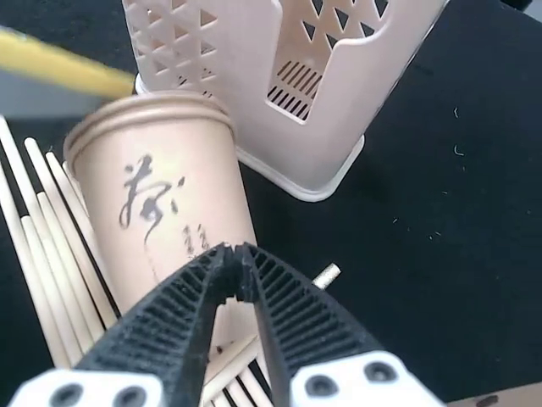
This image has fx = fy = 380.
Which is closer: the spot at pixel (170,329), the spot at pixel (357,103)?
the spot at pixel (170,329)

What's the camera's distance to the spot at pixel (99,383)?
approx. 0.074 m

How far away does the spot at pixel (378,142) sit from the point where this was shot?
approx. 0.245 m

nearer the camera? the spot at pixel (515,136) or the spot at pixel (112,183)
the spot at pixel (112,183)

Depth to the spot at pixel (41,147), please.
approx. 0.213 m

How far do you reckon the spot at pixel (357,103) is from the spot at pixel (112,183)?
approx. 0.099 m

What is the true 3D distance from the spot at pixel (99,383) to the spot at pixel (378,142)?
approx. 0.213 m

